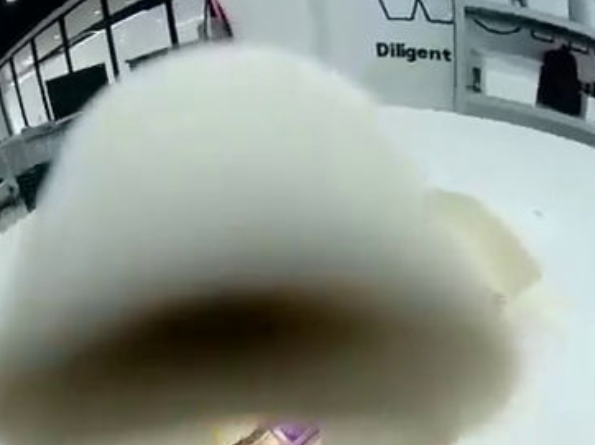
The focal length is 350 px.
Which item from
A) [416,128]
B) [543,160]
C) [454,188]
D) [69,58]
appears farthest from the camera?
[69,58]

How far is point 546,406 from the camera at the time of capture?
0.14m

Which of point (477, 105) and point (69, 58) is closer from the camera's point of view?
point (477, 105)

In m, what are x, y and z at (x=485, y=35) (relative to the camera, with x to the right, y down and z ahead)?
(1.279, -1.328, 1.862)

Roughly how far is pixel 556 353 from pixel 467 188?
264 mm

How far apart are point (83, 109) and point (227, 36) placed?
1241mm

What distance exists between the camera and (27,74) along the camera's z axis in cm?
381.5

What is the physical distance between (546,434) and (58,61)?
5.42 m

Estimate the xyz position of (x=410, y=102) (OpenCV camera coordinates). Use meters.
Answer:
(0.814, -0.889, 2.327)

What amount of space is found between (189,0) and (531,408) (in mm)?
3663

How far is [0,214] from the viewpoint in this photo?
9.111 feet

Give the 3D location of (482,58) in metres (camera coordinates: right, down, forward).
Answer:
(1.106, -1.029, 1.706)

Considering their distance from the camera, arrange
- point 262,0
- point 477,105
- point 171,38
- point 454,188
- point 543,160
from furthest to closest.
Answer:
point 171,38
point 262,0
point 477,105
point 543,160
point 454,188

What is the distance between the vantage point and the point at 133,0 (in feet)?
9.51

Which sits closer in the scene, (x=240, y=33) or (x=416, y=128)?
(x=416, y=128)

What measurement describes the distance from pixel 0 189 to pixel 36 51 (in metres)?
2.32

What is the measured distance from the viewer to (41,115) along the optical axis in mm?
4080

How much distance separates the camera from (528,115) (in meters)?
1.67

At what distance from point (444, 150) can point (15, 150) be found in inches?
169.77

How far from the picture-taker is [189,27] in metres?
2.91

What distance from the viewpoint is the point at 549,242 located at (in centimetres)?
28.8

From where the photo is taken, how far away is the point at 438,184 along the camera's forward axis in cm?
41.1

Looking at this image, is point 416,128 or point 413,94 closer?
point 416,128
